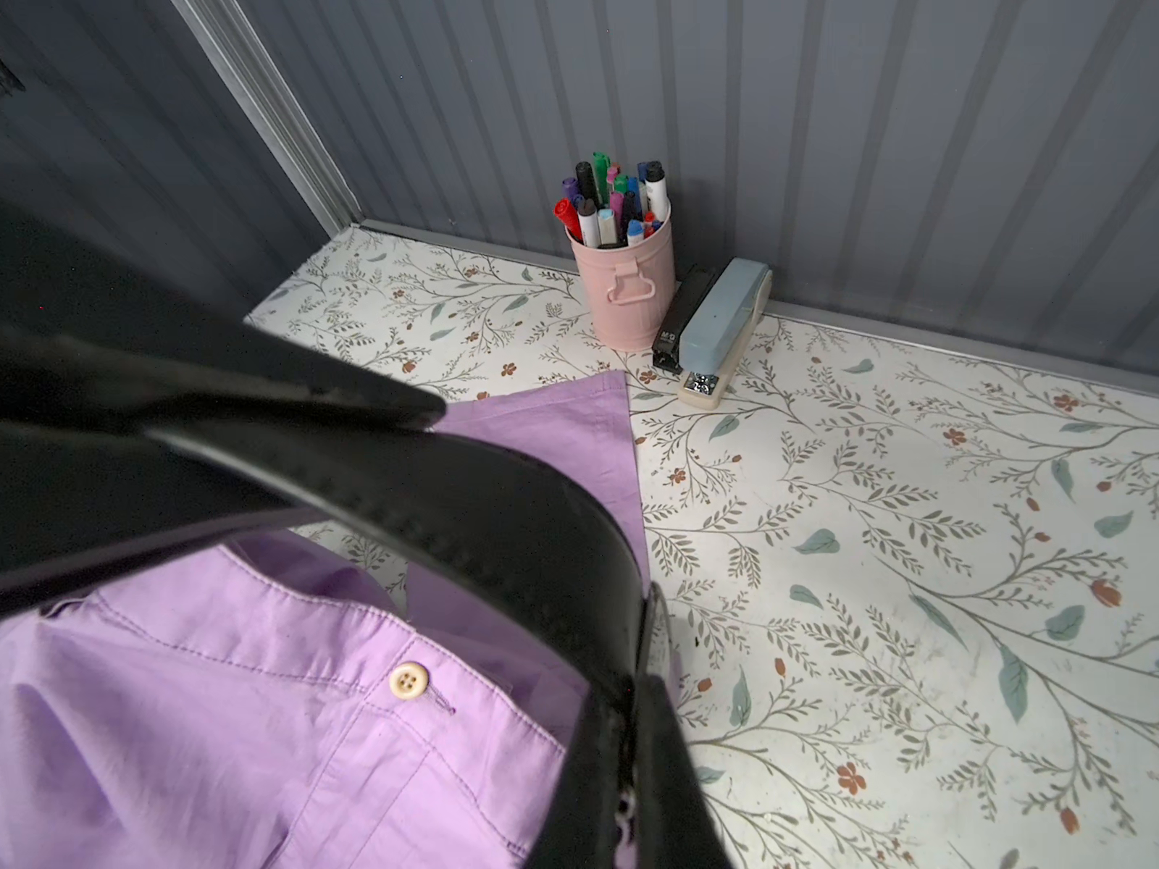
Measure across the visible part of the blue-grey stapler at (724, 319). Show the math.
True size ≈ 14.2 cm
Endpoints: (684, 401), (754, 261)
Apparent size = √((754 - 684)² + (401 - 261)²) = 157 px
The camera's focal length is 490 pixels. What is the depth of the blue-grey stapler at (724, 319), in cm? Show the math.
Depth = focal length × true size / apparent size = 490 × 14.2 / 157 = 44.3 cm
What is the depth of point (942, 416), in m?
0.399
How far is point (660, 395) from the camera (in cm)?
45.4
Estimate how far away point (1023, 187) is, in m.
0.355
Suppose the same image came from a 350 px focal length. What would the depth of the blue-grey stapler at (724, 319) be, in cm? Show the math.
Depth = focal length × true size / apparent size = 350 × 14.2 / 157 = 31.7 cm
